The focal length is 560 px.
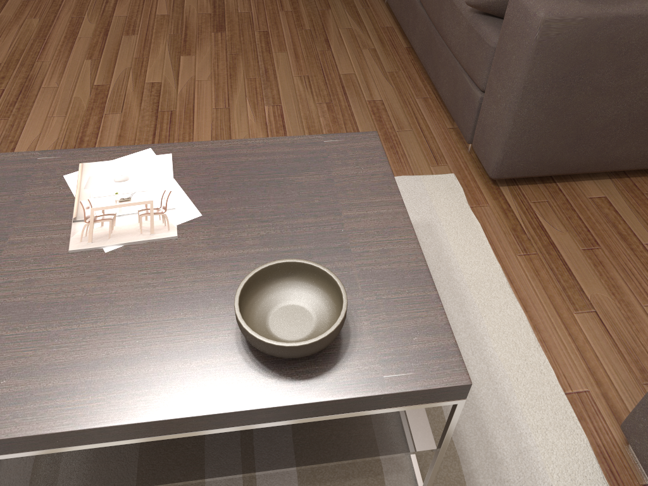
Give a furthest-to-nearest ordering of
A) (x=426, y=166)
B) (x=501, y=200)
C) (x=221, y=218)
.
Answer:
(x=426, y=166) > (x=501, y=200) > (x=221, y=218)

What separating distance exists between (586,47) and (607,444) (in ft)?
4.25

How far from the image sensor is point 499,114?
2168 mm

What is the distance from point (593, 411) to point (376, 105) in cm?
175

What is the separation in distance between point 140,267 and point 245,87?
1881 millimetres

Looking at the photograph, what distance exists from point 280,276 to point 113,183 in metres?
0.56

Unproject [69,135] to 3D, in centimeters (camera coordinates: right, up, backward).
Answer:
(-116, 49, -256)

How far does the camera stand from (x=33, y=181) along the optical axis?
56.8 inches

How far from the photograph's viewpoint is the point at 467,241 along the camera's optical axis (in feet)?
6.98

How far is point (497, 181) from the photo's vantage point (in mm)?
2409

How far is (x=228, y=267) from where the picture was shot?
4.10 ft

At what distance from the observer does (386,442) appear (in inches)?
50.2

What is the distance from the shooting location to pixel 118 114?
2.70 metres

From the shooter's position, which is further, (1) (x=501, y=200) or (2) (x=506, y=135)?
(1) (x=501, y=200)

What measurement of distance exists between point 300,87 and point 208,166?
1.56 meters

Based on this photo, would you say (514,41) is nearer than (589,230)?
Yes

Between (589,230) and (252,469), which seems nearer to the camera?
(252,469)

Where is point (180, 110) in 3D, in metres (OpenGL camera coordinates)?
(-0.70, 0.65, -2.74)

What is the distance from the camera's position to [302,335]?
1112 mm

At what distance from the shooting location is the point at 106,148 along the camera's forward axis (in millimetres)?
1556

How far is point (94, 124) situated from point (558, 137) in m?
2.04

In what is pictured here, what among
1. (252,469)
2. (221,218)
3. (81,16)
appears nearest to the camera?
(252,469)

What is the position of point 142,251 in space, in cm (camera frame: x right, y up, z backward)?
(-41, -2, -128)
